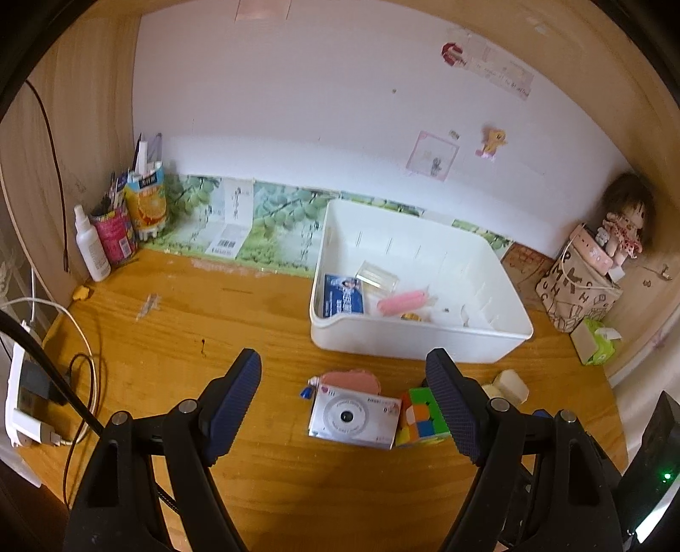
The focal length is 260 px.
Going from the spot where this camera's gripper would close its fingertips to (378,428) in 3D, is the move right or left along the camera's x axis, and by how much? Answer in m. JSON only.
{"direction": "right", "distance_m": 0.038}

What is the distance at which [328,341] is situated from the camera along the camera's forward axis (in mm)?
296

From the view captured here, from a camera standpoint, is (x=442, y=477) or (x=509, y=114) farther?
(x=509, y=114)

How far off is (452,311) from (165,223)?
54.1 centimetres

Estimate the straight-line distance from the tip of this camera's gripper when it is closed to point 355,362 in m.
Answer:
0.194

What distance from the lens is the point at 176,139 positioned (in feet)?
1.111

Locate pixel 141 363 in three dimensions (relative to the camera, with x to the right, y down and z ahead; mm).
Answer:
(-244, 98, 239)

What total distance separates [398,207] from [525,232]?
0.286 meters

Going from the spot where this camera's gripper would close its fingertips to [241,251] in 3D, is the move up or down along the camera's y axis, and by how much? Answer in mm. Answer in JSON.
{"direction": "up", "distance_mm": 90}

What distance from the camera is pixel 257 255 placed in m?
0.414

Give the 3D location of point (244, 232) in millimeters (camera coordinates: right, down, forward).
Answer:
(-177, -95, 451)

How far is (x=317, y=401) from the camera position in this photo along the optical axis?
237mm

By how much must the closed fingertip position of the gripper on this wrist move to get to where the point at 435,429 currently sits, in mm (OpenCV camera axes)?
(91, 107, 81)

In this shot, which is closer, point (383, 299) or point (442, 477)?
point (442, 477)

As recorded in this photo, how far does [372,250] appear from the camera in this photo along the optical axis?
479 mm

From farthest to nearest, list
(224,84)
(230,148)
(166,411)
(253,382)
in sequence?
1. (230,148)
2. (224,84)
3. (166,411)
4. (253,382)

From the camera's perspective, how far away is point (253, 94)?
0.301 metres

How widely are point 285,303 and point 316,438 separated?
0.187 meters

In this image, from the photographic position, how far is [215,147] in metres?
0.357

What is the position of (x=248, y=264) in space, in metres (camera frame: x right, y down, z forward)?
(-0.146, -0.030, 0.395)

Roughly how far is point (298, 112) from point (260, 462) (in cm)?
44.8

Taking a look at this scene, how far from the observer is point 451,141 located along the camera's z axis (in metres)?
0.342

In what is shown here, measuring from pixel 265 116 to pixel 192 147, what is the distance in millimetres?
146

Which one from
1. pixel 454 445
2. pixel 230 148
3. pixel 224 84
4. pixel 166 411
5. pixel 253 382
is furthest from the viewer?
pixel 230 148

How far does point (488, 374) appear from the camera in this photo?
12.99 inches

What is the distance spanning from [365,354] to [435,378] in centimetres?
22.7
